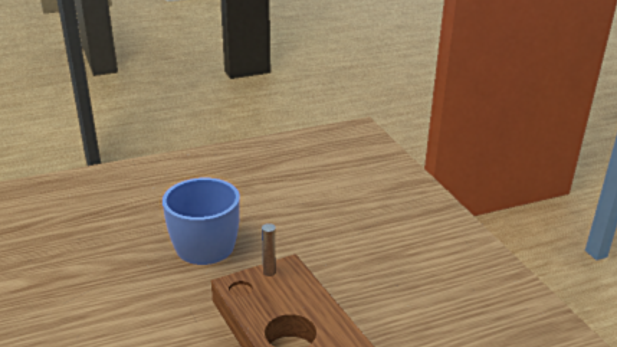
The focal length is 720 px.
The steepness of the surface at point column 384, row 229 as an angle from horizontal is 0°.
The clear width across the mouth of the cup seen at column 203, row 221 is 2.4 in.
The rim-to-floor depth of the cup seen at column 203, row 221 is 1.9 in.
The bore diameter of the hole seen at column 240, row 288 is 0.8 in.
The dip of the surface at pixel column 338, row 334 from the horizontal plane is 0°.
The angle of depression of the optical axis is 31°.
